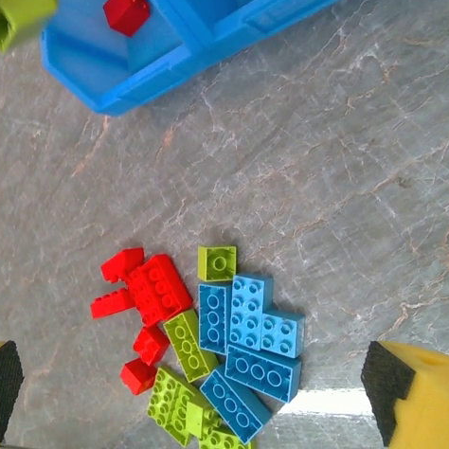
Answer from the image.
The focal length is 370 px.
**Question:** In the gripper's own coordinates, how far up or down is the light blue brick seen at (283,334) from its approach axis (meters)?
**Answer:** Down by 0.148 meters.

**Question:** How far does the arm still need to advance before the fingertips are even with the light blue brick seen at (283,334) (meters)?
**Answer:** 0.165 meters.

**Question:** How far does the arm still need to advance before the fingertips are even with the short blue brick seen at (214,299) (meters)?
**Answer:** 0.219 meters.

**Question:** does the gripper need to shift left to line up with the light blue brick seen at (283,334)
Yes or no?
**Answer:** No.

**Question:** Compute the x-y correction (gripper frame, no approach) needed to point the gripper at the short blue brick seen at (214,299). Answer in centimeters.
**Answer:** Right by 2.4 centimeters, then down by 15.5 centimeters.

